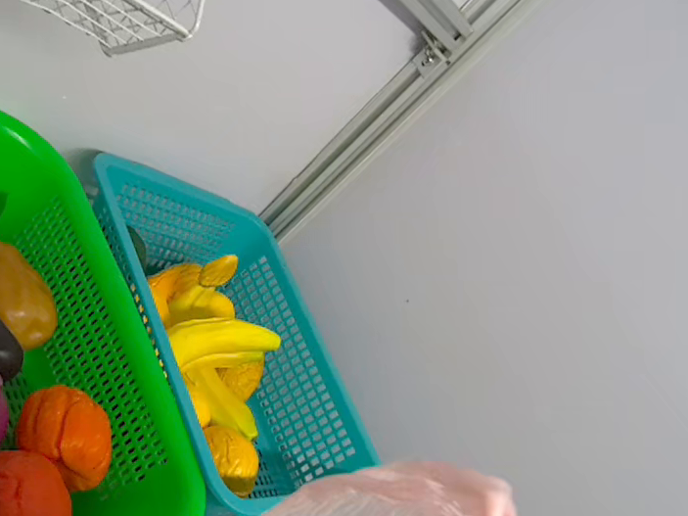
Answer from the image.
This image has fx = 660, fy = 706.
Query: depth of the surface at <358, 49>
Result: 729 mm.
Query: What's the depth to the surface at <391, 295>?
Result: 794 mm.
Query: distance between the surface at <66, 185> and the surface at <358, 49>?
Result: 334 mm.
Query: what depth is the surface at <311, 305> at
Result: 843 mm.
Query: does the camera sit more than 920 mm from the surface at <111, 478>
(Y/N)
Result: N.
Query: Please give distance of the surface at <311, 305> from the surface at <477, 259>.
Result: 214 mm.
